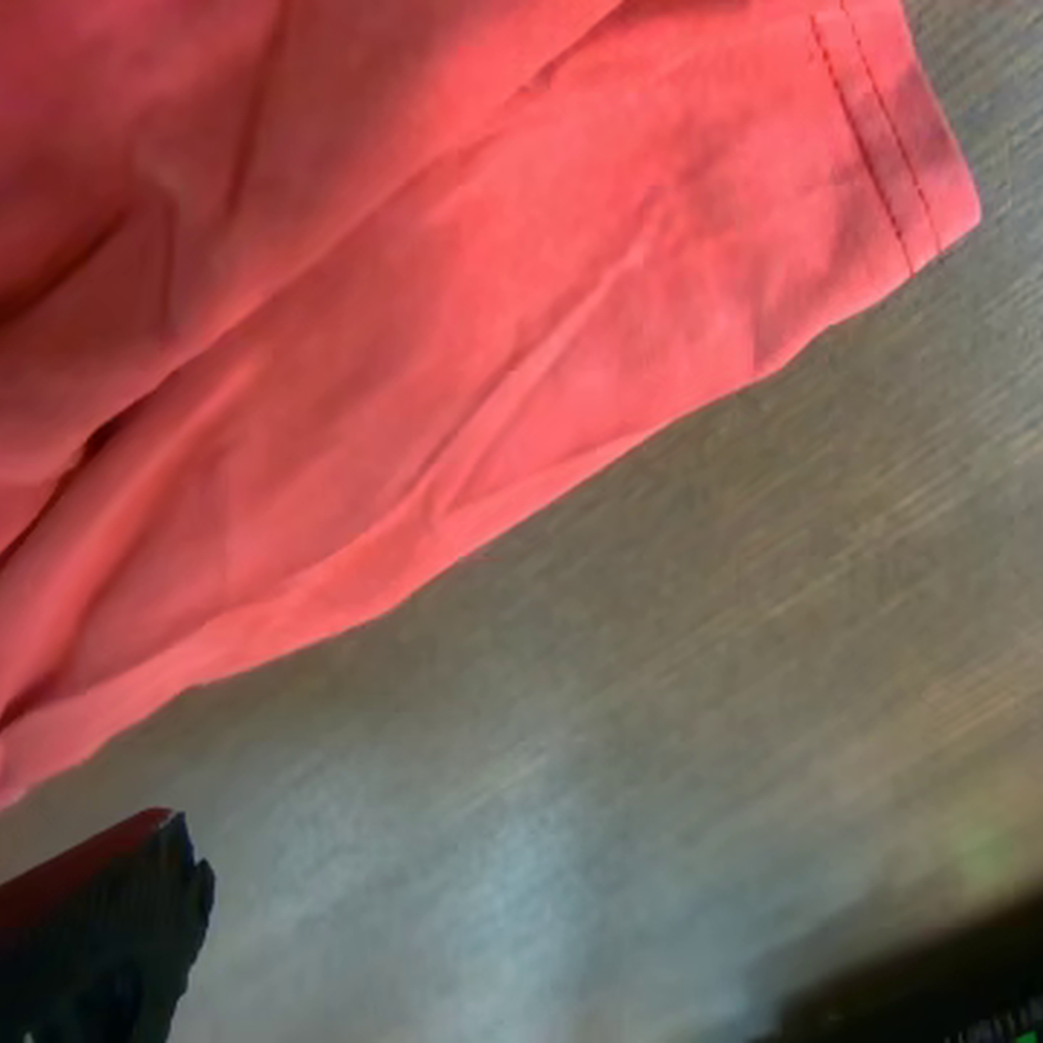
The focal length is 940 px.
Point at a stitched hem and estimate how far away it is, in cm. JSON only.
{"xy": [911, 155], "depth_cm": 17.2}
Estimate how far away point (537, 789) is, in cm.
27.3
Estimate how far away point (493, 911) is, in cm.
30.1
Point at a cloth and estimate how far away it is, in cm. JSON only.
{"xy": [221, 285], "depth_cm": 17.7}
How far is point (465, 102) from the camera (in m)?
0.166
